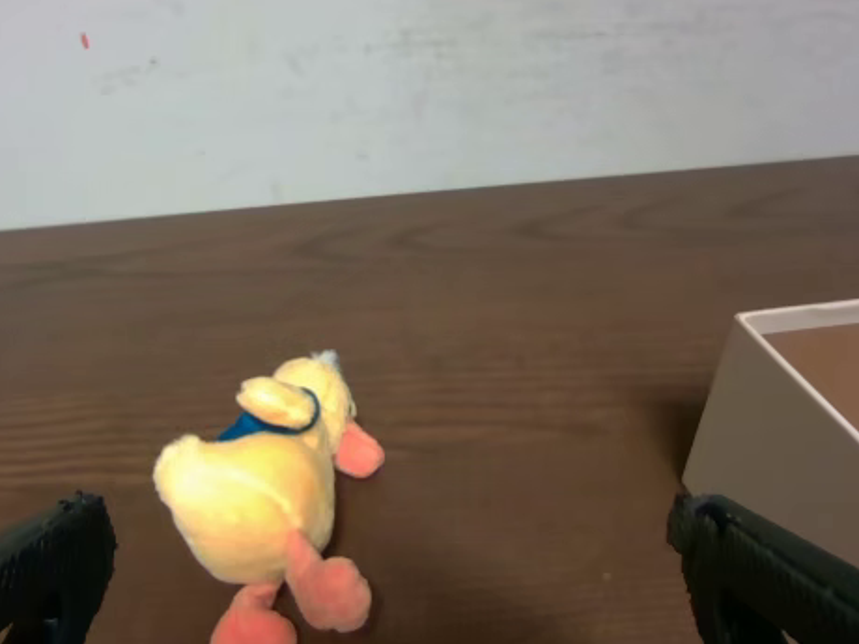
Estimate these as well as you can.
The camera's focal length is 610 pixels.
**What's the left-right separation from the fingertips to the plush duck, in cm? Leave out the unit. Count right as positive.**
-5.7

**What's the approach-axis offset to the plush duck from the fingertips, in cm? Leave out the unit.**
11.7

